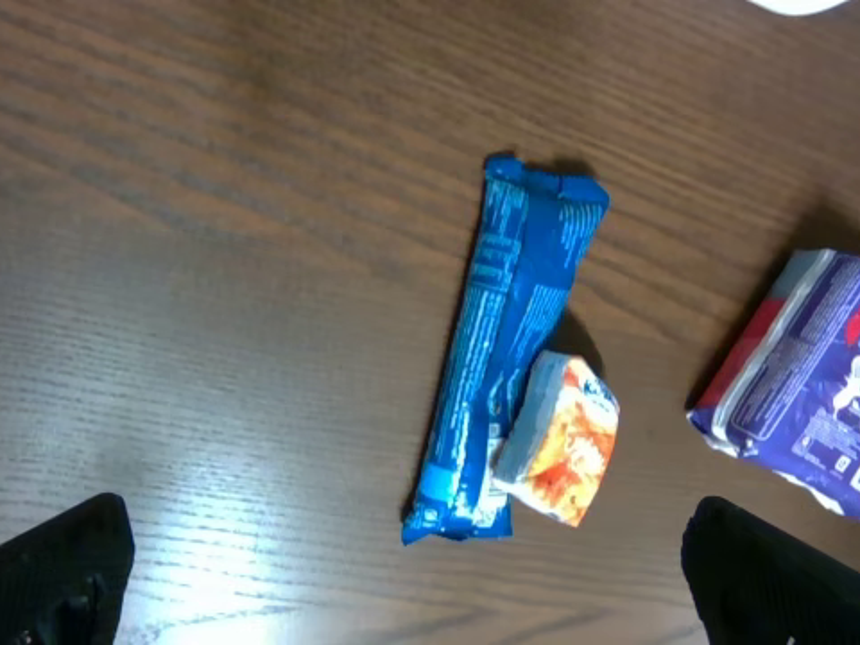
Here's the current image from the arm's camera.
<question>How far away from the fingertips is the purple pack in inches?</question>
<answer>12 inches away.</answer>
